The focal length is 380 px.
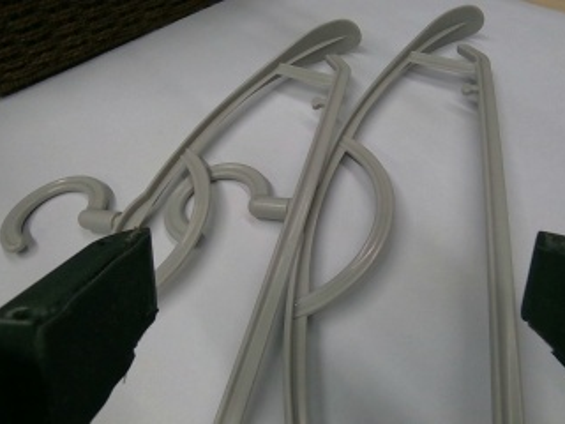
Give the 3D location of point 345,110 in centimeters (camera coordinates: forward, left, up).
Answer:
(27.3, -4.5, 7.3)

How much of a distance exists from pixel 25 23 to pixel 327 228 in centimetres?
29.7

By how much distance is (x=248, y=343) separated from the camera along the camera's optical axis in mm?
171

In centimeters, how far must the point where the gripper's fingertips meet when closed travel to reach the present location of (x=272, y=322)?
7.7

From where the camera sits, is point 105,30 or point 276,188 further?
point 105,30

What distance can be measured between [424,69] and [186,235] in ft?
0.710

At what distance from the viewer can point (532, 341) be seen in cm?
16.4

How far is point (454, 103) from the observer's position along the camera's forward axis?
0.263 m

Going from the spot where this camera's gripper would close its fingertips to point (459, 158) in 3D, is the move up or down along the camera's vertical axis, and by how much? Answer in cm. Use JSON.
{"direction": "up", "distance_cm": 4.2}

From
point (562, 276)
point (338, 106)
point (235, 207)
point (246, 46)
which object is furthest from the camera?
point (246, 46)

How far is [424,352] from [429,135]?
14.3cm

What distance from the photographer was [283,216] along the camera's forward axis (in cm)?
21.3

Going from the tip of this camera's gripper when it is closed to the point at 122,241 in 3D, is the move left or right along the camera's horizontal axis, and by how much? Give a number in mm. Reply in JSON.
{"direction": "left", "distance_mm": 46}

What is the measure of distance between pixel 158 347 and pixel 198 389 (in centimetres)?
3.0

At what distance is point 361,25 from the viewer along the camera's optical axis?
0.338 meters

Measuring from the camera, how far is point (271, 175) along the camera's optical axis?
242 mm

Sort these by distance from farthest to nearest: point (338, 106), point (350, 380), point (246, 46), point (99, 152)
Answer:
point (246, 46) → point (99, 152) → point (338, 106) → point (350, 380)

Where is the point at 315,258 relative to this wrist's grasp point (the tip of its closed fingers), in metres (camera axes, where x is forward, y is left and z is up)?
(0.091, -0.004, -0.016)

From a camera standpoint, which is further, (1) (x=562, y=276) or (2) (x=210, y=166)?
(2) (x=210, y=166)

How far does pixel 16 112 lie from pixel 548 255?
375 mm

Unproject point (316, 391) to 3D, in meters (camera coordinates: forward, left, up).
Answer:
(0.163, -0.015, -0.077)

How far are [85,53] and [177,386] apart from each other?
1.018ft

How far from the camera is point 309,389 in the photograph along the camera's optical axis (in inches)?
6.42

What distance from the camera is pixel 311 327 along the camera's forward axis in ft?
0.592

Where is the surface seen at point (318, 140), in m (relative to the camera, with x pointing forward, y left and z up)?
(0.237, -0.023, 0.044)

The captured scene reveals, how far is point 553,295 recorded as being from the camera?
7.8cm
